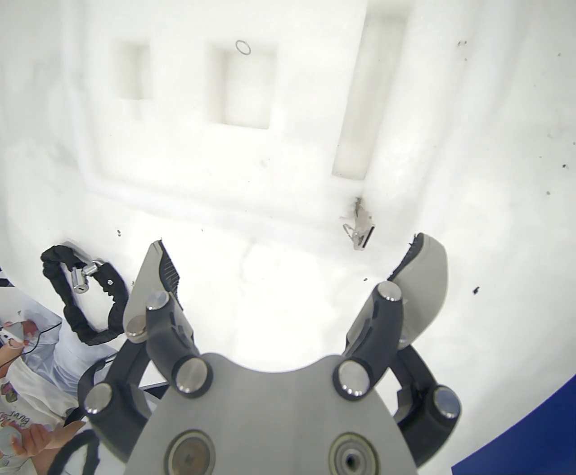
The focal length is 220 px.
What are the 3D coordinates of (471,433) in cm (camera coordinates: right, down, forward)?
(24.3, 25.6, 22.9)

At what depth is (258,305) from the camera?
0.830ft

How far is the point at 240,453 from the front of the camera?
1.70 inches

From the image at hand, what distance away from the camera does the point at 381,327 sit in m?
0.067

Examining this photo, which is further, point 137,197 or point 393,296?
point 137,197

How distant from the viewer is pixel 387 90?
0.117 meters

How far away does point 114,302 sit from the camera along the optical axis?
0.323 m

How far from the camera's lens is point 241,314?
0.268 metres

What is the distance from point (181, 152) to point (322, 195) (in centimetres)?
11.4

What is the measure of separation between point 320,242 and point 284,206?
61 millimetres

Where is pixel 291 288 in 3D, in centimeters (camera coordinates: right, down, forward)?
(1.3, 6.3, 22.9)

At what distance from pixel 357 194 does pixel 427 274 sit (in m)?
0.076

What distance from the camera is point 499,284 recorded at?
0.164 meters

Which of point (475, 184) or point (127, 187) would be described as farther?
point (127, 187)

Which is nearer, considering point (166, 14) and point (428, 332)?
point (166, 14)

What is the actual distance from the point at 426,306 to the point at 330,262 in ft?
0.430

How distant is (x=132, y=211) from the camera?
0.848ft
